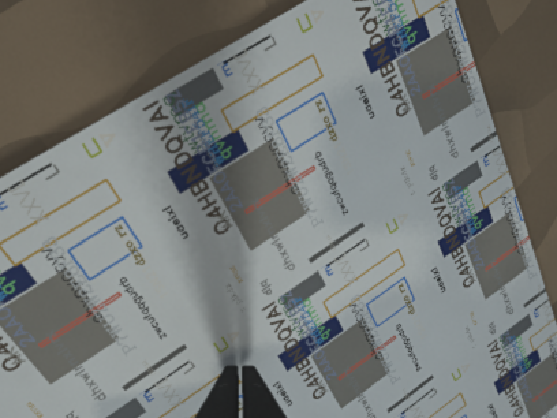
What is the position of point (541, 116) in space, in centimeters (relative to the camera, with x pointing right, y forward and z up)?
(8.8, 16.1, 3.1)

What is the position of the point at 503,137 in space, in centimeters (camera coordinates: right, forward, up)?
(7.4, 15.5, 2.3)

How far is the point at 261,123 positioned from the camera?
117 millimetres

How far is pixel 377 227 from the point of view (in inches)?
5.38

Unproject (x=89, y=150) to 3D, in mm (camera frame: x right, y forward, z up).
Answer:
(-47, 99, 14)

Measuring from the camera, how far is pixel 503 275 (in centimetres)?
16.1

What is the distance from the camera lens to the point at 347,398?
140 millimetres

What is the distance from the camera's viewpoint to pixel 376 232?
5.38 inches

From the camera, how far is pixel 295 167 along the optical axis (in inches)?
4.83

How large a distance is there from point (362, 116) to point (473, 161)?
45 mm

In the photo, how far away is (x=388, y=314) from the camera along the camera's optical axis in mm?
143

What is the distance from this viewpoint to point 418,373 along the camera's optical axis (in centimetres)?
15.1

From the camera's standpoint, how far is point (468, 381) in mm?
161
